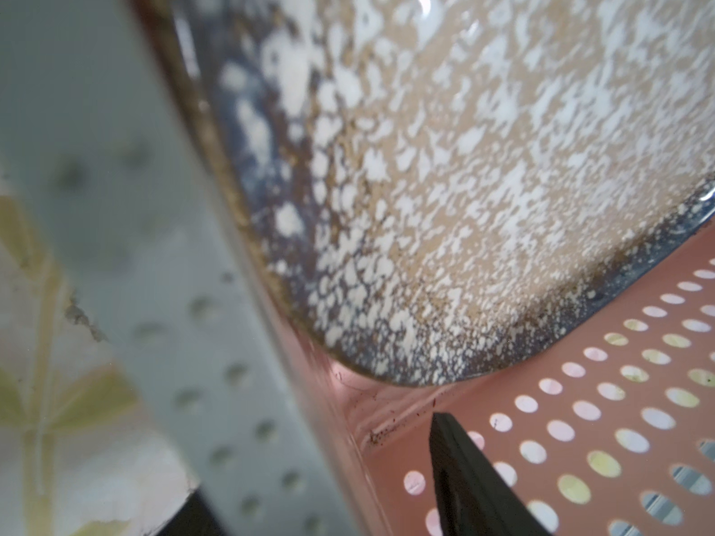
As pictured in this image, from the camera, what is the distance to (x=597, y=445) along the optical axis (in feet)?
0.391

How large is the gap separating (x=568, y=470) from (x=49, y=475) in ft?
0.581

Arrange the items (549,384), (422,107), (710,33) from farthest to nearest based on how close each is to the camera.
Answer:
(549,384) → (710,33) → (422,107)

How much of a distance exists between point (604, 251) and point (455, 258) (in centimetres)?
11.2

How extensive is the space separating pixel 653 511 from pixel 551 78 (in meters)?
0.130

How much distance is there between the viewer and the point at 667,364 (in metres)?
0.137

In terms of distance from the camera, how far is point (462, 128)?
6.8cm

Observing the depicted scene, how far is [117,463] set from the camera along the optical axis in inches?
4.03

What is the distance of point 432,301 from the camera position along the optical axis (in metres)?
0.096

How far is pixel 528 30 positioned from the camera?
0.208 ft

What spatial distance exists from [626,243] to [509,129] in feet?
0.436

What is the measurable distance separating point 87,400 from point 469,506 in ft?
0.378

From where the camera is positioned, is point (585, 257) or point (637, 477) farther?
point (585, 257)

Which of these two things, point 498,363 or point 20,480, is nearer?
point 20,480

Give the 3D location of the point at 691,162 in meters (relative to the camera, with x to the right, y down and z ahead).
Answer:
(0.155, -0.046, 0.144)

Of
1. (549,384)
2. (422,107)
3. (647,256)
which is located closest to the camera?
(422,107)

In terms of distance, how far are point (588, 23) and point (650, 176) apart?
0.095 metres

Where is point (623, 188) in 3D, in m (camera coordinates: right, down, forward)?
(0.108, -0.031, 0.125)

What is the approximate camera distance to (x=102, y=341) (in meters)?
0.094

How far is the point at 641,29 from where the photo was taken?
0.080 m

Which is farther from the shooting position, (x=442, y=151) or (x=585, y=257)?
(x=585, y=257)

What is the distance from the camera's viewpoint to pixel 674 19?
0.083 meters

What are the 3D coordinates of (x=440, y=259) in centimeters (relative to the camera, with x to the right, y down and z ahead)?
(2.4, -0.2, 8.9)
